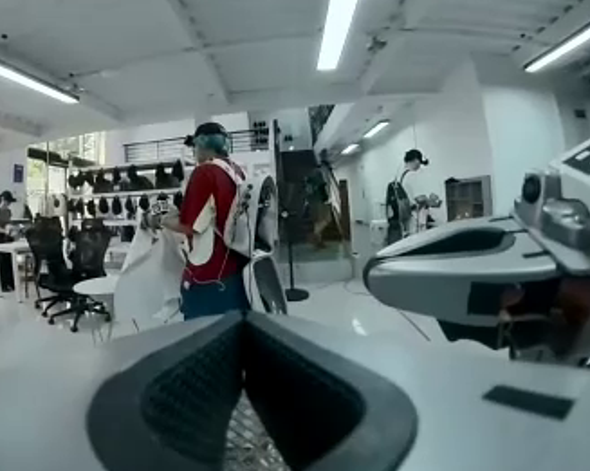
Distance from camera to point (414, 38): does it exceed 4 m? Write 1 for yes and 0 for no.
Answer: 0
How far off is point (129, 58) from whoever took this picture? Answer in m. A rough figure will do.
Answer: Somewhere near 2.1 m.
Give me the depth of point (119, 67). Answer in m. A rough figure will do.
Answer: Looks like 2.2 m.
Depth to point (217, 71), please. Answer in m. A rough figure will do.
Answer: 2.8 m from the camera.
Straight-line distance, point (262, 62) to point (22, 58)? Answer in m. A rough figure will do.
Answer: Just about 2.8 m.
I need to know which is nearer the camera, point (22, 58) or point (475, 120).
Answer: Point (22, 58), it seems.
